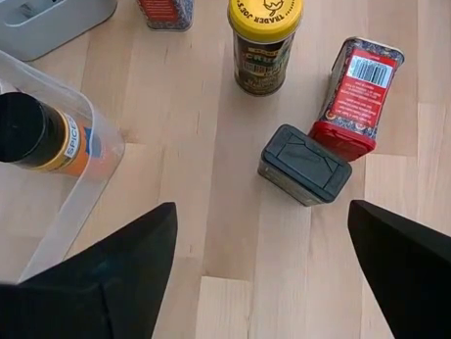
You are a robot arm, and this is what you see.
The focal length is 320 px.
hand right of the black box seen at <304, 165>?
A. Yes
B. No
B
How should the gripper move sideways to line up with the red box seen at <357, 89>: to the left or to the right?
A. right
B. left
A
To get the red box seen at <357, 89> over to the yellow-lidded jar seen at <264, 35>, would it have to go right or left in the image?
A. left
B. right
A
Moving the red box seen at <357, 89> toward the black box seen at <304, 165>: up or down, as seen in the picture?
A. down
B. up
A
